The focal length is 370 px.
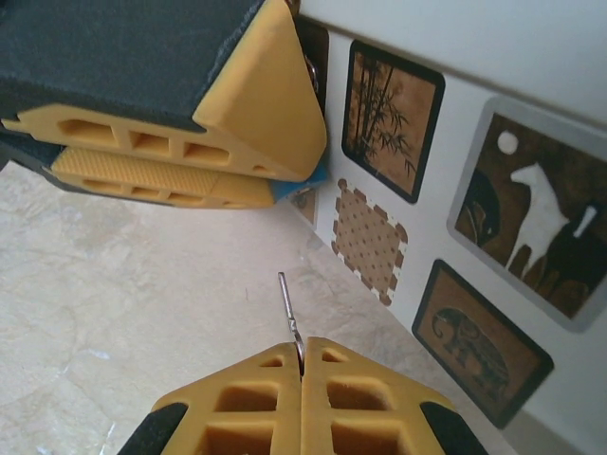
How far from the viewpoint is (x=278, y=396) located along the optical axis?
67 millimetres

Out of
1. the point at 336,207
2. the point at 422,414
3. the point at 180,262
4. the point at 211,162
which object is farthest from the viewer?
the point at 180,262

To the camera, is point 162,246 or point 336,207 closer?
point 336,207

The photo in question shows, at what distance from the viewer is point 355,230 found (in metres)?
0.109

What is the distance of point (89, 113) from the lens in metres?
0.066

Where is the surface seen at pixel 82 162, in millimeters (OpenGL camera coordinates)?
(-59, 17, -99)

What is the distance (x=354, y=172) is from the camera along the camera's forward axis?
3.86 inches

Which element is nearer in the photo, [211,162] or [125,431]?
[211,162]

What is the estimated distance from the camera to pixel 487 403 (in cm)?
7.9

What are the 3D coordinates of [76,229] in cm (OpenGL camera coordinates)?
(-15.3, -0.3, -25.2)

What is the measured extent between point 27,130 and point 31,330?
19.3 centimetres

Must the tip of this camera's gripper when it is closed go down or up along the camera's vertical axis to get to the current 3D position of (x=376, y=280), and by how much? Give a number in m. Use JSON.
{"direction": "up", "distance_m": 0.018}

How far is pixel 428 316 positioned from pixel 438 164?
39 mm

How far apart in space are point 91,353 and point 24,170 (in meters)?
0.183

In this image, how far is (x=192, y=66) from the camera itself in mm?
69

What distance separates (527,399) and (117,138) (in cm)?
9.5

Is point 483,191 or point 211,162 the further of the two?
point 211,162

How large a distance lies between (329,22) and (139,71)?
0.044 m

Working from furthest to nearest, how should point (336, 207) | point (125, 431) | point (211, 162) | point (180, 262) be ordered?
point (180, 262)
point (125, 431)
point (336, 207)
point (211, 162)

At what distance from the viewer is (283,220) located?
0.227 m

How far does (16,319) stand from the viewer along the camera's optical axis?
22.1 cm

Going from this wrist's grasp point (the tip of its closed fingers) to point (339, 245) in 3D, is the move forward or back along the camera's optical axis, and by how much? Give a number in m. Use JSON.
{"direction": "forward", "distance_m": 0.028}

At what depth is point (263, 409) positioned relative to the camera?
0.074m

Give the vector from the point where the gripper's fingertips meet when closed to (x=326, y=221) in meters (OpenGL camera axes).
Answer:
(0.008, 0.035, -0.029)

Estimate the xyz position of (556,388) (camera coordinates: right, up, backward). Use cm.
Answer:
(4.3, -2.7, -6.2)

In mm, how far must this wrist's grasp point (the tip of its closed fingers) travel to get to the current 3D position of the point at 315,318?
98

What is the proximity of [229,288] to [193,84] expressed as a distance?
154mm
